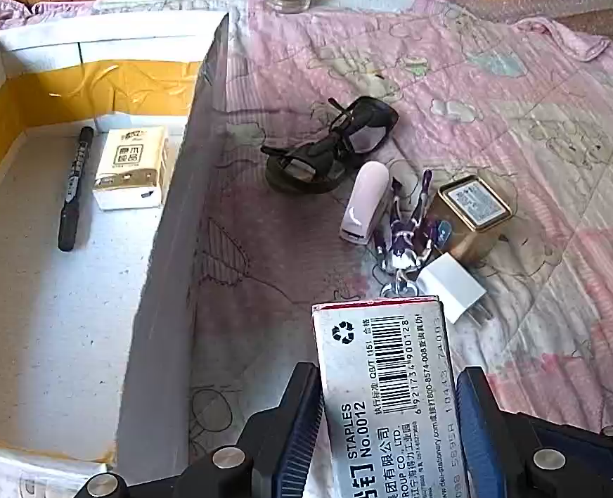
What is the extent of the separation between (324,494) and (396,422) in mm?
132

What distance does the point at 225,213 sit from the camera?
310 millimetres

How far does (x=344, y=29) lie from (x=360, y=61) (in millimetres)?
83

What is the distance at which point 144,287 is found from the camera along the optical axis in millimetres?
142

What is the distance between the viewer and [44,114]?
0.325 m

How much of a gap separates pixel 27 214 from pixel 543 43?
2.482ft

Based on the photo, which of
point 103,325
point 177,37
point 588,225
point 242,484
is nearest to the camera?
point 242,484

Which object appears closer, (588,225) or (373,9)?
(588,225)

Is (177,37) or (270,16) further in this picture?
(270,16)

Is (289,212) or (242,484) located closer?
(242,484)

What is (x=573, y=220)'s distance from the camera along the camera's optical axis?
1.128ft

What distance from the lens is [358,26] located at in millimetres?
515

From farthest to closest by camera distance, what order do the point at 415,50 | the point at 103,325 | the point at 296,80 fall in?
the point at 415,50, the point at 296,80, the point at 103,325

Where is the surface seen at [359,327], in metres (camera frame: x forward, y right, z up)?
(0.107, 0.013, -0.020)

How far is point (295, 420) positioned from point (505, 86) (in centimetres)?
51.9

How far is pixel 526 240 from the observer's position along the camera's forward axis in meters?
0.320

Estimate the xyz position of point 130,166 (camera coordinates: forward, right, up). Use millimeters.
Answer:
(296, -131, 60)

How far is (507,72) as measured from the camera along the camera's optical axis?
0.497 meters

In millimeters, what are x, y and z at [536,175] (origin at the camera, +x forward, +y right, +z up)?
(374, 221, 74)

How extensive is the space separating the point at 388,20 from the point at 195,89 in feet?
1.452

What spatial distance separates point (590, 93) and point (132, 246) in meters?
0.621

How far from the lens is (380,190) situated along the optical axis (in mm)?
293

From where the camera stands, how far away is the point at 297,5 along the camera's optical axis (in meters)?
0.526
